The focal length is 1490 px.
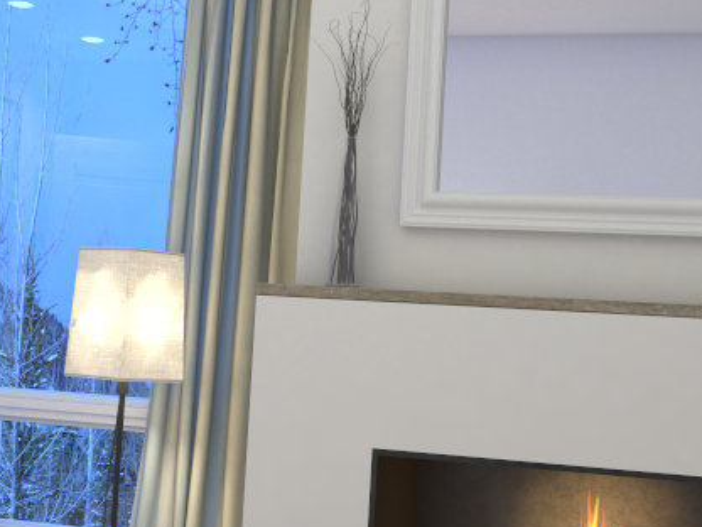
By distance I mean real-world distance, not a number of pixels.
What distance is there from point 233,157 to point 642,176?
3.65 feet

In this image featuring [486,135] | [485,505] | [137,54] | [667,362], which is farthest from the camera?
[137,54]

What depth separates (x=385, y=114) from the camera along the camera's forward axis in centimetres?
348

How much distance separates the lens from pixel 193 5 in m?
3.94

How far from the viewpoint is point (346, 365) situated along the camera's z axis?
11.0 feet

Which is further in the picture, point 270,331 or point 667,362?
point 270,331

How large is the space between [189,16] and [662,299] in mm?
1499

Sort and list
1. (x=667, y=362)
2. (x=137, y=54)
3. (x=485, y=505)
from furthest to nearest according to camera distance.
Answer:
1. (x=137, y=54)
2. (x=485, y=505)
3. (x=667, y=362)

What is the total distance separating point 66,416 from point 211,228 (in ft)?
2.20

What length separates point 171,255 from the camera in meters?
3.65

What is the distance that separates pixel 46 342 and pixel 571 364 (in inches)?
63.8

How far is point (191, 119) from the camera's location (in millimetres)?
3928

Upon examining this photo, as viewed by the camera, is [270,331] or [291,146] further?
[291,146]

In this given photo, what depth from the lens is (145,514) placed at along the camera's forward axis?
389 centimetres

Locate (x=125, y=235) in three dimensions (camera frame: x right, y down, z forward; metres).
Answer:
(-0.63, -0.08, 4.13)

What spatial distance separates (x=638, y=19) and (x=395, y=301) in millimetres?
818

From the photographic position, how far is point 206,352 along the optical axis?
385cm

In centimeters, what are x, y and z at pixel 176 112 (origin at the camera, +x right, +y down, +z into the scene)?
(-48, -42, 411)

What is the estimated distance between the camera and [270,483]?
11.1ft

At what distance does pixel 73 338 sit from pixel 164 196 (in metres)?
0.62

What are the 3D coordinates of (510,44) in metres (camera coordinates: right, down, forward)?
(0.36, -0.49, 3.40)

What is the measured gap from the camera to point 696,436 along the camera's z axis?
125 inches

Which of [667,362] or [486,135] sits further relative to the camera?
[486,135]
